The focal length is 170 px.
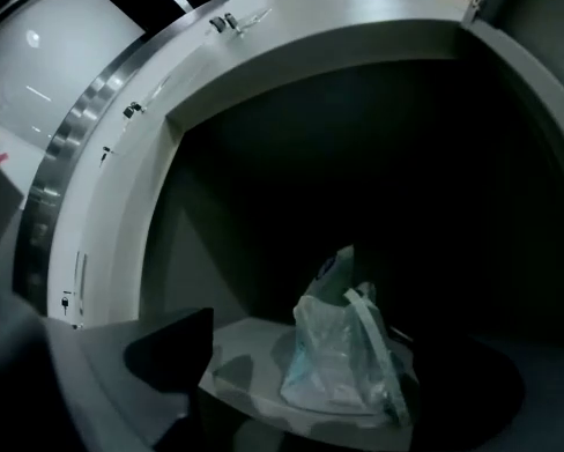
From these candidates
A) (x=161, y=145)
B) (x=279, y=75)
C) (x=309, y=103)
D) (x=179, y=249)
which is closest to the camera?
(x=279, y=75)

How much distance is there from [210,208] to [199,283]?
8.4cm

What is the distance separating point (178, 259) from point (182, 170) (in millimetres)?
89

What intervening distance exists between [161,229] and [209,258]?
63 millimetres

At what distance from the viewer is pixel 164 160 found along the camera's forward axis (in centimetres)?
14.3

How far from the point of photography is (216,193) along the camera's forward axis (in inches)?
7.99

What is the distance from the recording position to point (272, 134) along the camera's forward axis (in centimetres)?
15.5

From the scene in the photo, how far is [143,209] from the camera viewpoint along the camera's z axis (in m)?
0.129

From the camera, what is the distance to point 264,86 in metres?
0.106

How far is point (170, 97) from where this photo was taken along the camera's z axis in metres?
0.161

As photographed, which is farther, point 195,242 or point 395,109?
point 195,242

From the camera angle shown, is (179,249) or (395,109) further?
(179,249)

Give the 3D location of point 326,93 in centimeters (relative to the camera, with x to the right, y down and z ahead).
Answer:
(3.0, -9.8, 10.8)

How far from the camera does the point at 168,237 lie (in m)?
0.154

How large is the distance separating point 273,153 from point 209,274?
15.0cm

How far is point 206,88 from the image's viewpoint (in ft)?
0.381

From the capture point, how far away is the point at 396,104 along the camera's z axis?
0.097 m

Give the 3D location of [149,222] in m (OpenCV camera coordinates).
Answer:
(-0.111, -0.003, 0.131)

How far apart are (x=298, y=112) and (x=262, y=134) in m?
0.043

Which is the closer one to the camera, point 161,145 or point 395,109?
point 395,109

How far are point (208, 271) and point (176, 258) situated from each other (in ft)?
0.137

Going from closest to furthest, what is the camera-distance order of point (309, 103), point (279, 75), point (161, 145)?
point (279, 75), point (309, 103), point (161, 145)

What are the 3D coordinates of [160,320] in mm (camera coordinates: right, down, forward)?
(-114, 85, 135)
